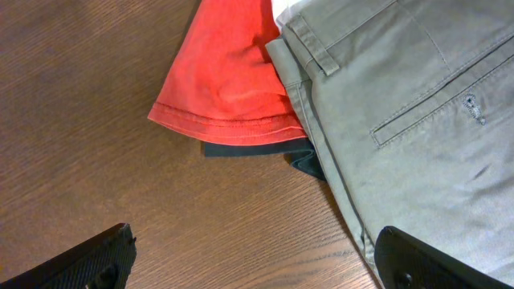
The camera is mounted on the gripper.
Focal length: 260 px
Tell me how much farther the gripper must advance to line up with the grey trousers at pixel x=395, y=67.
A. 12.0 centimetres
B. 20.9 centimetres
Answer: A.
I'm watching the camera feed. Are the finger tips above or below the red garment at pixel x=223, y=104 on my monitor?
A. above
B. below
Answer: B.
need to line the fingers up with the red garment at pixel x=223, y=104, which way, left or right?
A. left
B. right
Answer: A.
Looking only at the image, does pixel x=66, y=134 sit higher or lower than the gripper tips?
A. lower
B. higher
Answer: B.
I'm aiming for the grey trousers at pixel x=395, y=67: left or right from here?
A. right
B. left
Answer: A.
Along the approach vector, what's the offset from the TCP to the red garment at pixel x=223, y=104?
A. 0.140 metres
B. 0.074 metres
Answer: A.
